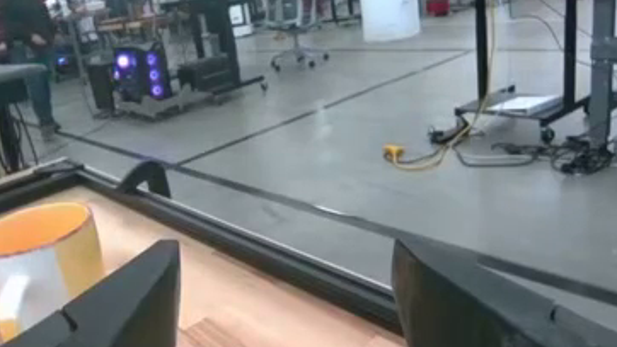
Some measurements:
the point at (515, 225) or the point at (403, 50) nearer to camera
=> the point at (515, 225)
What distance separates the point at (91, 50) from the point at (348, 286) in feet? Round it.
=> roughly 17 feet
What's the extra depth of the point at (91, 50) beyond the point at (212, 159) in feet? Round it.
=> roughly 5 feet
So how far away from us is the point at (437, 34) in this picture in feet? Round it.
=> roughly 19 feet
I want to know how far the point at (304, 221) is from the camera. (Unit: feet) Round it.
=> roughly 8 feet
